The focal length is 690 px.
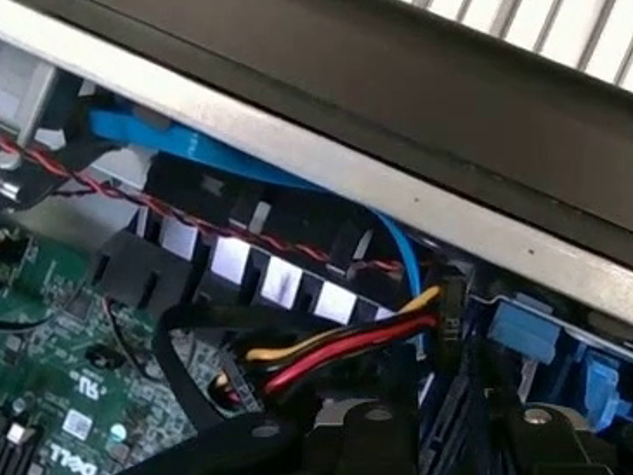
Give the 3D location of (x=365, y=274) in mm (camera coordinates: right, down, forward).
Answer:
(17, 12, 230)

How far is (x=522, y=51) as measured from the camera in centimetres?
15.4

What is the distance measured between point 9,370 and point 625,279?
1.047ft

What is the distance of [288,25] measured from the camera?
16.0 centimetres

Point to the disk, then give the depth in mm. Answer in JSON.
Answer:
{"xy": [448, 449], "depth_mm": 175}

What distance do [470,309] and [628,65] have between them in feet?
0.63

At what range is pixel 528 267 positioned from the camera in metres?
0.15

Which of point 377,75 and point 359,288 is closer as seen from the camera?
point 377,75

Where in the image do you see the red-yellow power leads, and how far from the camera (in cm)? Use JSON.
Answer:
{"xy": [342, 347], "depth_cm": 14.6}

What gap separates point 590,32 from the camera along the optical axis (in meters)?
0.31

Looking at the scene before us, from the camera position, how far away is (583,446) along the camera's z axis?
0.10 m

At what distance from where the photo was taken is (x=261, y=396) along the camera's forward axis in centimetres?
14.4

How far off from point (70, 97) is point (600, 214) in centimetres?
15.1

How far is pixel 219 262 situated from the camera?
9.83 inches

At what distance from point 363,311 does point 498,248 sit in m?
0.09

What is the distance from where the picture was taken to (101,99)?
8.20 inches

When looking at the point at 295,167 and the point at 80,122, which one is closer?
the point at 295,167

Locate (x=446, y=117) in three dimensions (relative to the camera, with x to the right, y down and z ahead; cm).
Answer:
(2.9, -2.7, 15.1)

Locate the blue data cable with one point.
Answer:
(186,148)

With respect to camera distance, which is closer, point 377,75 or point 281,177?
point 377,75
